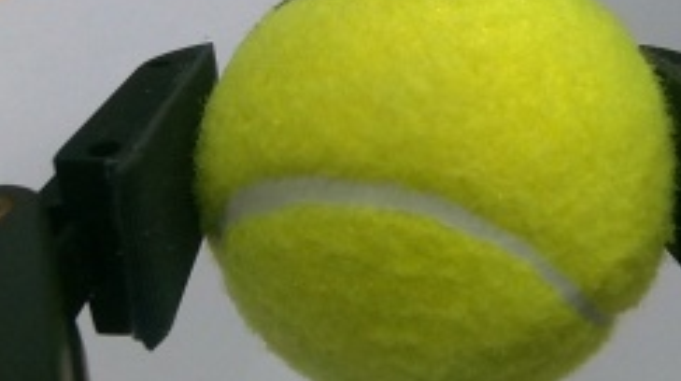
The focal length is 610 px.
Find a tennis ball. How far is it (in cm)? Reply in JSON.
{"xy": [435, 147], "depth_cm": 7.0}
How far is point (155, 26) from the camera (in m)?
0.34
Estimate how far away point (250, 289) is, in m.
0.08
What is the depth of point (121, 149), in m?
0.08
